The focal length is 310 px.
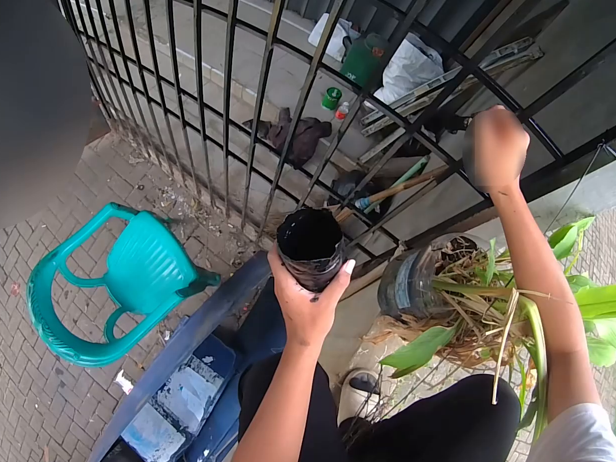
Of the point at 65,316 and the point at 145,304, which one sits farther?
the point at 65,316

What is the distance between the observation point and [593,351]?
0.372m

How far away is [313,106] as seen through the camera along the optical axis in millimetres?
1774

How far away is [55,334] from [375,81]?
2.037m

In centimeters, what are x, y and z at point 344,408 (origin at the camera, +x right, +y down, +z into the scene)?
(9.1, 45.5, 69.5)

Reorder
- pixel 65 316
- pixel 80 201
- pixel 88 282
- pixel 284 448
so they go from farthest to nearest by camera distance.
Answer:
pixel 80 201, pixel 65 316, pixel 88 282, pixel 284 448

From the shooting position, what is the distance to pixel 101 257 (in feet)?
5.111

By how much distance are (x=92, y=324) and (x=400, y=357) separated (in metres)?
1.815

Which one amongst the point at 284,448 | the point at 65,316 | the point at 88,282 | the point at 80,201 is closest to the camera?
the point at 284,448

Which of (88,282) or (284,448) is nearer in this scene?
(284,448)

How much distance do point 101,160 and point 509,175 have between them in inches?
83.65

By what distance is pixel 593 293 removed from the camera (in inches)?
12.44

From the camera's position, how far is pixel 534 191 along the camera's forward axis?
17.35 inches

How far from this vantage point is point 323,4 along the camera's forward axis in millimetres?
1714

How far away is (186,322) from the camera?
5.024 feet

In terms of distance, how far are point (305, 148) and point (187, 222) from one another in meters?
0.811

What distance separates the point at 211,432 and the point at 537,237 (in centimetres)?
153.9

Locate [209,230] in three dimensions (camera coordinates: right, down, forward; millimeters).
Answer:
(-581, -10, 1748)

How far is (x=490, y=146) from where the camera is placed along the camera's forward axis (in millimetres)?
348

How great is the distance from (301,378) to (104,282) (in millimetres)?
1245

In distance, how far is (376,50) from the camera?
63.04 inches

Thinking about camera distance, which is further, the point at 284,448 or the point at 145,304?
the point at 145,304

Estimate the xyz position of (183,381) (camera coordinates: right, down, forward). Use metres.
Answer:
(-0.669, 0.780, 1.397)
